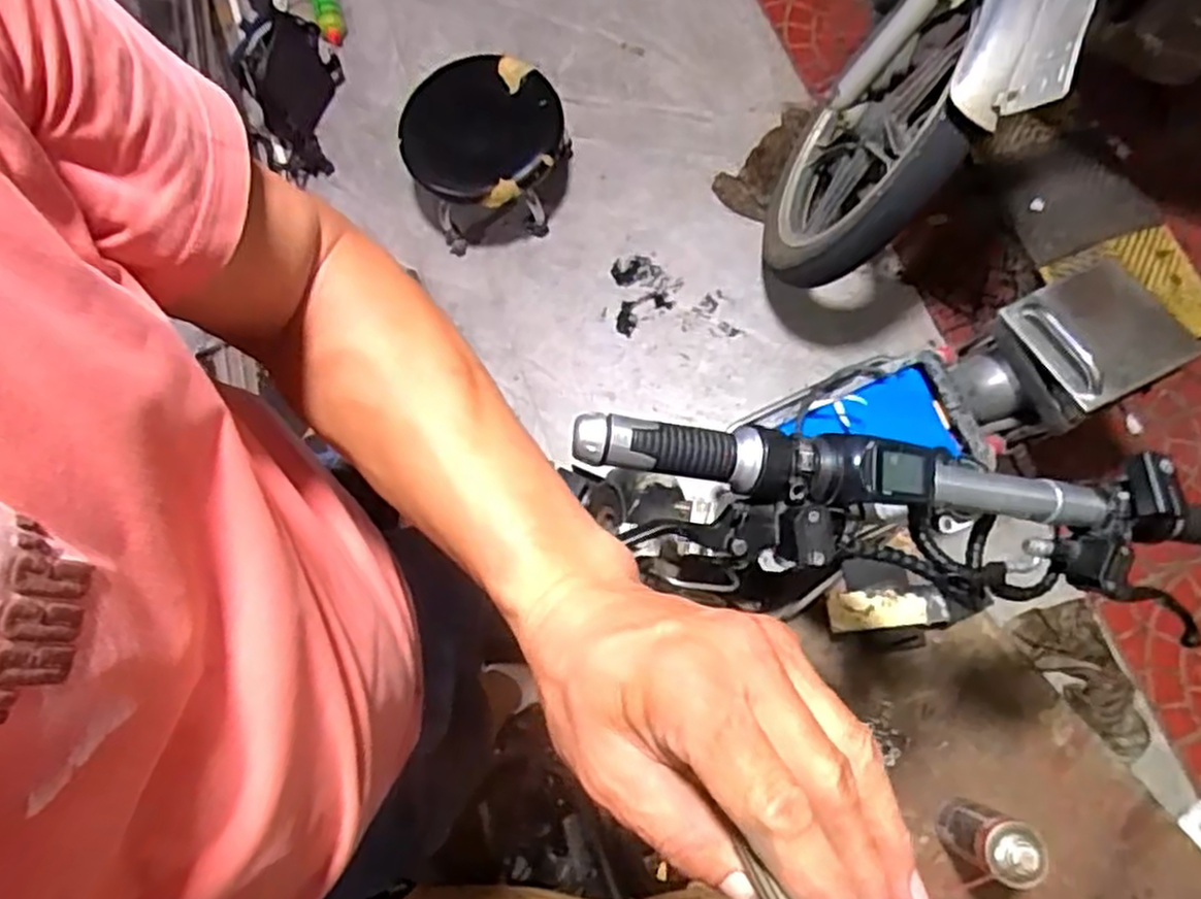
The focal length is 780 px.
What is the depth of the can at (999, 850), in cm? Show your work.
Edges: (940, 811), (1047, 872)
True size ≈ 14.0 cm
Size in the image = √((1047 - 940)² + (872 - 811)²) = 123 px
Distance = focal length · true size / size in the image = 780 · 14.0 / 123 = 88.8 cm
